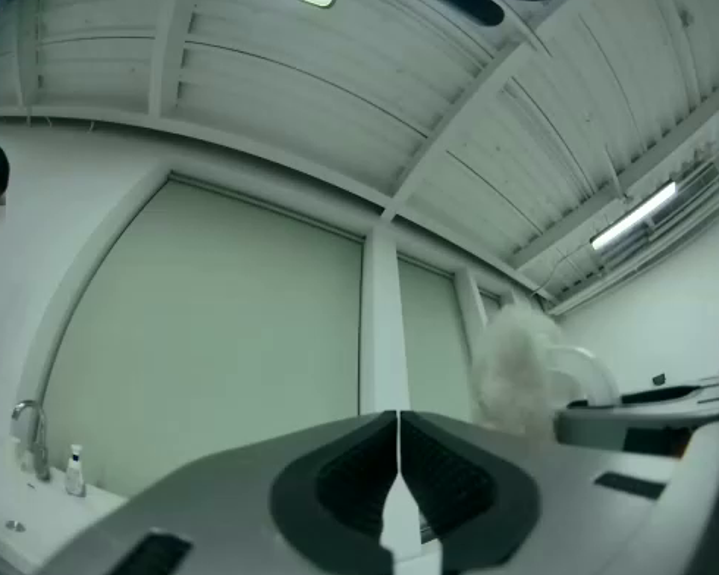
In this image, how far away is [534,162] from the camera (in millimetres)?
1427

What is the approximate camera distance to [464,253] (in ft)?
7.308

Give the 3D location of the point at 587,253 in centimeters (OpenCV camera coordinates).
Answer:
(309.6, -54.8, 206.6)

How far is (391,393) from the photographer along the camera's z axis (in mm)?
1063

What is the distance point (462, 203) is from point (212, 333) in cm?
214.7

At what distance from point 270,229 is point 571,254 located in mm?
3476

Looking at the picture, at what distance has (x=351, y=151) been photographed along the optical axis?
1.587 metres

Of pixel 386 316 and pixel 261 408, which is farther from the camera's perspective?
pixel 386 316

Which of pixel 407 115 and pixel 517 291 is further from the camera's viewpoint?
pixel 517 291

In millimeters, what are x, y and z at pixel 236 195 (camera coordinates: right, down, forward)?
(-893, -656, 1494)

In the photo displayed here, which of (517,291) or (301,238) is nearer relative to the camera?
(301,238)

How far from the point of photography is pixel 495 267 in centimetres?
240.1

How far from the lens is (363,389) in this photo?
1.150 metres

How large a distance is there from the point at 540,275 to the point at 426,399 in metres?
2.627

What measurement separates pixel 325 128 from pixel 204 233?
1.075 m

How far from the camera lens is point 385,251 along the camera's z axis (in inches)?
66.75

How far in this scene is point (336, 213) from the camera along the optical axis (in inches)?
66.07
